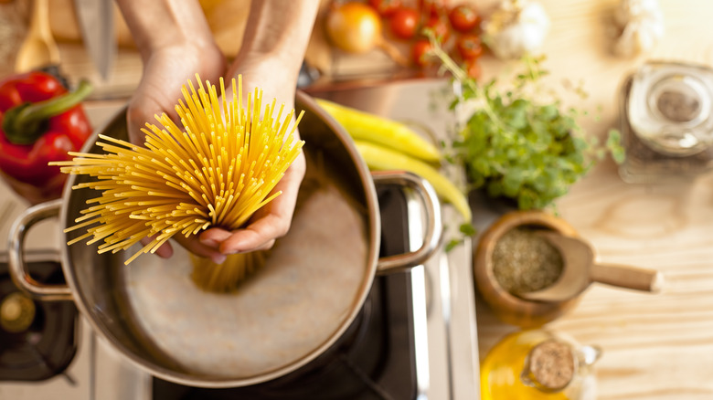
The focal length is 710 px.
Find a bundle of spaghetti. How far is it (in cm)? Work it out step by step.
Location: (186, 171)
Endpoints: (65, 229), (301, 116)
Size in pixels = sqrt((301 - 65)^2 + (229 - 116)^2) = 262 px
Physical size ≈ 16.0 cm
Distance from the camera = focal length * physical size / size in pixels = 710 * 16.0 / 262 = 43.4 cm
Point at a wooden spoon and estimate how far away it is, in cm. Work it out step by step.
Location: (589, 271)
Endpoints: (519, 293), (662, 278)
Size in pixels = sqrt((662 - 519)^2 + (293 - 278)^2) = 144 px
Physical size ≈ 12.5 cm
Distance from the camera = focal length * physical size / size in pixels = 710 * 12.5 / 144 = 61.6 cm
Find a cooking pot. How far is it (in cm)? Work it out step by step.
Location: (265, 300)
Endpoints: (35, 297), (441, 227)
Size in pixels = sqrt((441 - 35)^2 + (297 - 227)^2) = 412 px
Physical size ≈ 31.1 cm
Distance from the camera = focal length * physical size / size in pixels = 710 * 31.1 / 412 = 53.6 cm
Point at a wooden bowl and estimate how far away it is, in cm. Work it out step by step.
Location: (500, 294)
Endpoints: (514, 211), (520, 326)
Size in pixels = sqrt((520 - 514)^2 + (326 - 211)^2) = 115 px
Physical size ≈ 10.5 cm
Distance from the camera = focal length * physical size / size in pixels = 710 * 10.5 / 115 = 64.8 cm
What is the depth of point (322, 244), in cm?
55.1
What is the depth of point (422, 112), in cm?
69.1
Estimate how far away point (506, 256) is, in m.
0.658
